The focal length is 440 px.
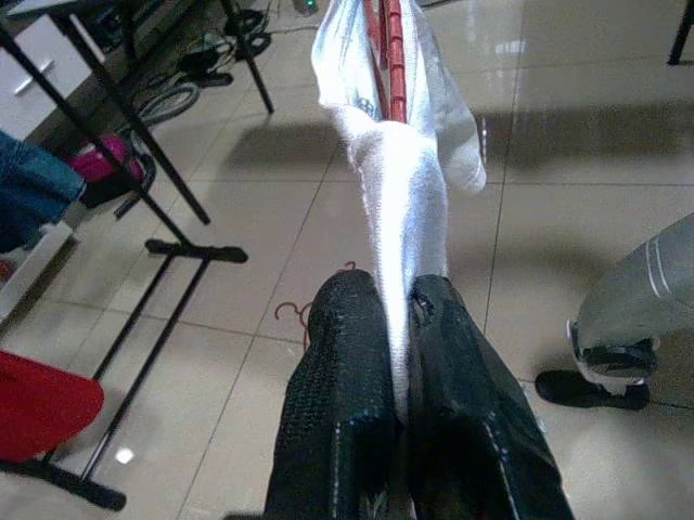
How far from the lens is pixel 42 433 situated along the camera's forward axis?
35.63 inches

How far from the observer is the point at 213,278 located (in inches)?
48.24

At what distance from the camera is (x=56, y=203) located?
81.7cm

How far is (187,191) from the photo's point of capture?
4.144 feet

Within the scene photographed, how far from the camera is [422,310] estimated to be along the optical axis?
0.074 m

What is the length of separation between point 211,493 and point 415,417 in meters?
0.980

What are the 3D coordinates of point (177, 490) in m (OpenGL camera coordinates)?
(-0.351, -0.473, -0.904)

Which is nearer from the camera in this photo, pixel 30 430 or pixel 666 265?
pixel 666 265

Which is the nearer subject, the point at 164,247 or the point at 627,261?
the point at 627,261

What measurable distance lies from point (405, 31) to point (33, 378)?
3.115 feet

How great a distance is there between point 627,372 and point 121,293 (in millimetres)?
1245

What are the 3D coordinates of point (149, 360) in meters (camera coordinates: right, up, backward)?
(-0.499, -0.249, -1.105)

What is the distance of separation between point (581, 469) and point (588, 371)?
0.256 m

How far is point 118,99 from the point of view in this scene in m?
1.021

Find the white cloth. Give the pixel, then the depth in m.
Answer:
(407,195), 0.085 m

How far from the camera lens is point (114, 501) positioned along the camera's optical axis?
0.904m

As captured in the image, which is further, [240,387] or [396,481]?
[240,387]

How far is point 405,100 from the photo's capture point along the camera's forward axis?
11.7 centimetres
